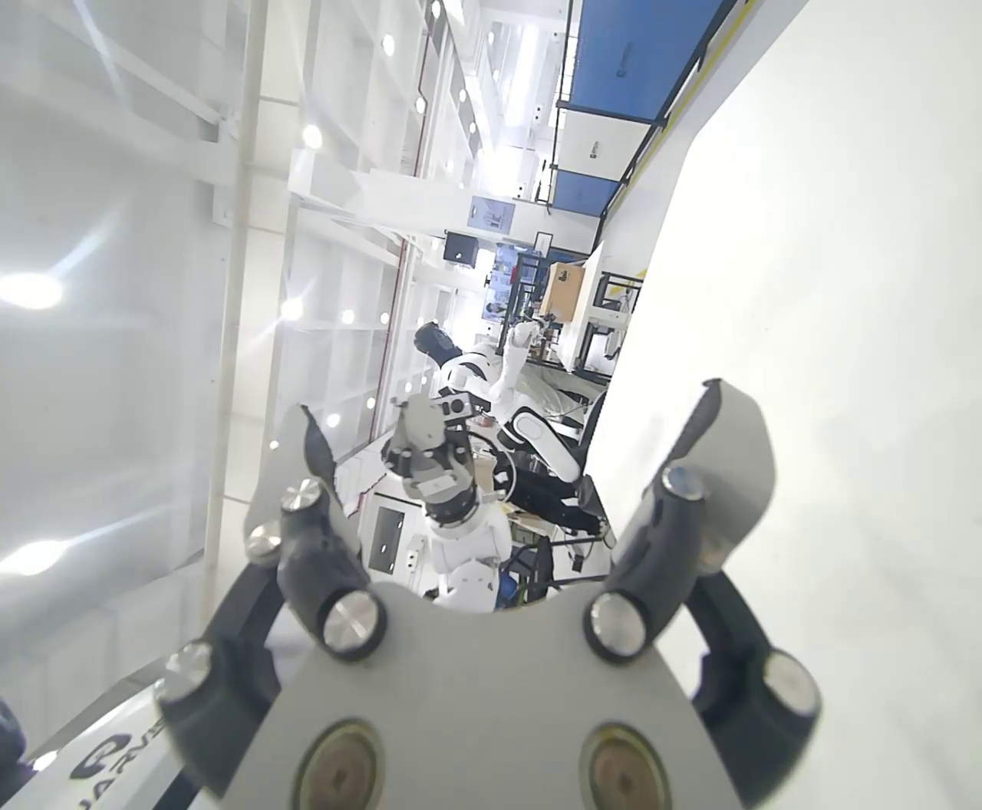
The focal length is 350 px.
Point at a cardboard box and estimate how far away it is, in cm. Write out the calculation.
Position in the image: (564, 285)
Edges: (555, 319), (569, 264)
Span in pixels = √((569 − 555)² + (319 − 264)²) = 57 px
Physical span ≈ 27.1 cm
Depth = focal length × physical span / span in pixels = 350 × 27.1 / 57 = 166.4 cm
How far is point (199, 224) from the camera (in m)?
2.63
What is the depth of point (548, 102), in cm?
445.1
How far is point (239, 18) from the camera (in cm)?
251.5
